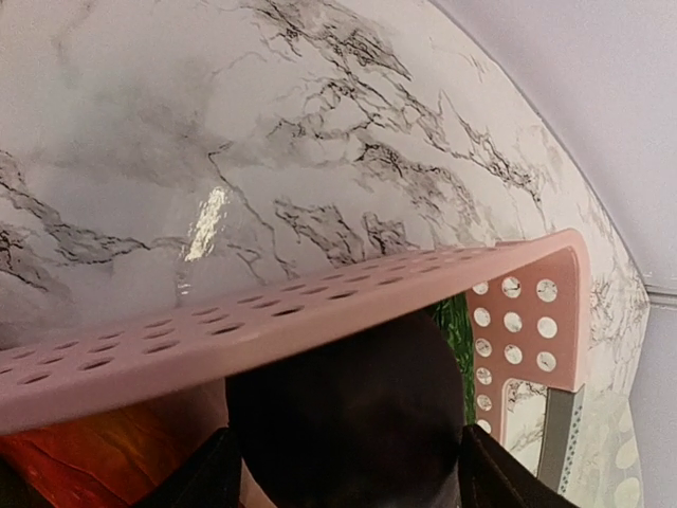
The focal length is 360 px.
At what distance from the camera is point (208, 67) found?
0.386 ft

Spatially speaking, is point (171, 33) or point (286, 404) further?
point (171, 33)

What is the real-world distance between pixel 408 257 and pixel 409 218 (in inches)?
1.26

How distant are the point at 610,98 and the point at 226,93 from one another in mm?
282

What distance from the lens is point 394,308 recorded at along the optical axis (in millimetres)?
66

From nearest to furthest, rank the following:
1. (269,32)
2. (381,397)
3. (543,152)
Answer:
(381,397), (269,32), (543,152)

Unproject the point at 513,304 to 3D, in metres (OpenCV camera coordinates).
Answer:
(0.065, 0.017, 0.128)

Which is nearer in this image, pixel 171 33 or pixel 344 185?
pixel 171 33

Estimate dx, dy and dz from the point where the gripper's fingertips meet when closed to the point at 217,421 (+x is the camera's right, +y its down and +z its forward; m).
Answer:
(-0.050, 0.008, 0.028)

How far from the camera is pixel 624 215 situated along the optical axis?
1.160 ft

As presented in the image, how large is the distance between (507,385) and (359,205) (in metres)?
0.10

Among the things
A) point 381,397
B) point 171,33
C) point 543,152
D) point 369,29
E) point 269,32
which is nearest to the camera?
point 381,397

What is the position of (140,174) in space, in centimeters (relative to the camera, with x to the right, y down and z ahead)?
(-7.2, -3.0, 10.9)

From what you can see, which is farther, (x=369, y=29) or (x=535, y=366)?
(x=369, y=29)

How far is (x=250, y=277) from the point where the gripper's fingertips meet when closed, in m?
0.07

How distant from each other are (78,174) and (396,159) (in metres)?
0.14

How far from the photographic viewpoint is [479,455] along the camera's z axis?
0.07m

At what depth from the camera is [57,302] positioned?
3.75 inches

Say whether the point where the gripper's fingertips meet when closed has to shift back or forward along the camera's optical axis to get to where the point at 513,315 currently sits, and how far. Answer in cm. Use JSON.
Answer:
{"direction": "forward", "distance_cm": 3.6}

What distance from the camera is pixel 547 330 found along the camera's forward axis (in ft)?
0.39

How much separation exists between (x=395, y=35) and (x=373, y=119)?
0.181ft

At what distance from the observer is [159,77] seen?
0.11 m

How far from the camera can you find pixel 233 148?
12.6 centimetres

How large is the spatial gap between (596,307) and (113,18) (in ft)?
1.47

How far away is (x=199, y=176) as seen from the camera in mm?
120

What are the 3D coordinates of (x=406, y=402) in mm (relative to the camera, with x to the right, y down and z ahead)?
(15, 35, 82)

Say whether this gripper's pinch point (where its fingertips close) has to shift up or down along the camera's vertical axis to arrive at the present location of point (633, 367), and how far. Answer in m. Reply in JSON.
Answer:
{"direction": "down", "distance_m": 0.134}
